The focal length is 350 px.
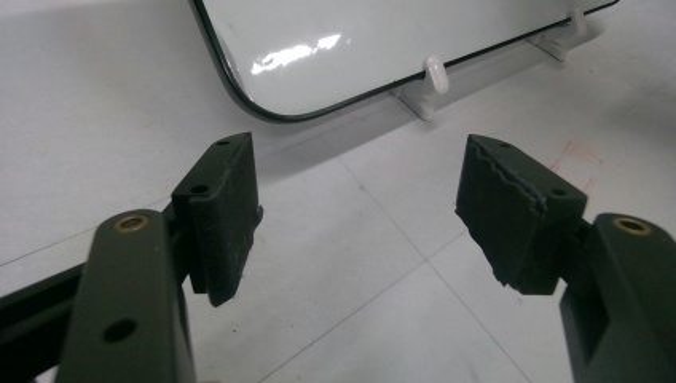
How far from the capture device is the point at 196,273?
8.4 cm

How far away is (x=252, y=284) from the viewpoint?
14.8cm

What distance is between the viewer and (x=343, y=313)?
5.78 inches

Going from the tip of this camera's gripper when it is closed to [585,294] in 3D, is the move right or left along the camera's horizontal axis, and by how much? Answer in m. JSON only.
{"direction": "right", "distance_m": 0.046}

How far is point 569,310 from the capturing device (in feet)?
0.242

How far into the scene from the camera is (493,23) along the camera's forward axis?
0.767 feet

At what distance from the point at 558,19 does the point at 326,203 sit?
9.83 inches

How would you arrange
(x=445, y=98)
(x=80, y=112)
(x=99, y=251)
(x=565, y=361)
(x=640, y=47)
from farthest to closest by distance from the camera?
(x=640, y=47)
(x=445, y=98)
(x=80, y=112)
(x=565, y=361)
(x=99, y=251)

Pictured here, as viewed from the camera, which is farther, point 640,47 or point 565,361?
point 640,47

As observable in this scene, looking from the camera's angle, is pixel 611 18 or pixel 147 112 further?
pixel 611 18

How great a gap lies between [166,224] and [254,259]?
8.1 centimetres

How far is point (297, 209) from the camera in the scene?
0.173 m

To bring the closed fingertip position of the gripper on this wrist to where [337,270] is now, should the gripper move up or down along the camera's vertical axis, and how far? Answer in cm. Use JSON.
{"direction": "down", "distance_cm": 4.0}

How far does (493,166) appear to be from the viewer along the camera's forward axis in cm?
9.4

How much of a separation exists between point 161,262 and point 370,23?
0.547 ft

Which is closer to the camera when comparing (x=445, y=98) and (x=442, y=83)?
(x=442, y=83)

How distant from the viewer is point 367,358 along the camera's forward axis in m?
0.138

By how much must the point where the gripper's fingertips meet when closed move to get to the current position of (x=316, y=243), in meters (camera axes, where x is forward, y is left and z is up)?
(0.056, 0.015, -0.029)

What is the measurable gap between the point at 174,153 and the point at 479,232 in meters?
0.153

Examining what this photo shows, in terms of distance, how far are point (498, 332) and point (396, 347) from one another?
48mm

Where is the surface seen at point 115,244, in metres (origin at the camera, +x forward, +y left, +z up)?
(0.068, 0.044, -0.011)

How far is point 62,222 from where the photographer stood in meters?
0.150

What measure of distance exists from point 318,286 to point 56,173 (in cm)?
13.5

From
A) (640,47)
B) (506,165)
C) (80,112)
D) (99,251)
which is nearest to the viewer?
(99,251)

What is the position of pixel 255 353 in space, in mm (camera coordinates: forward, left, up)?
(133, 32, -62)

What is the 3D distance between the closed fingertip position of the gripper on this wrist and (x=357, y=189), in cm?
7.9

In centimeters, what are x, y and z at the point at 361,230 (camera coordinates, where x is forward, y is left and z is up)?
(17.2, -1.1, -1.9)
